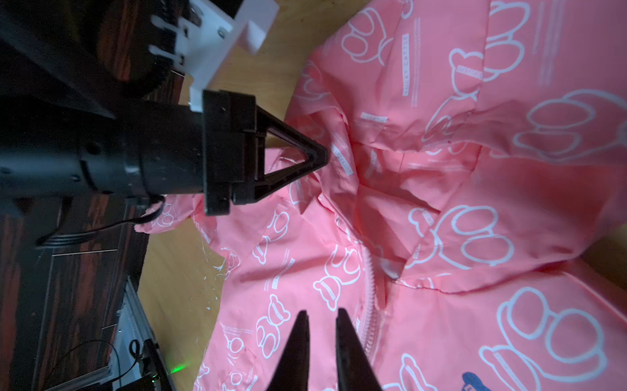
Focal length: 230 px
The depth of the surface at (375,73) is 20.6 cm.
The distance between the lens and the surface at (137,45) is 47.8 cm.
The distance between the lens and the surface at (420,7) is 17.0 cm.
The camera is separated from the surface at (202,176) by 13.8 cm.
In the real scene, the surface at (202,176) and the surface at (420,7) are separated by 19.4 cm, point to point.
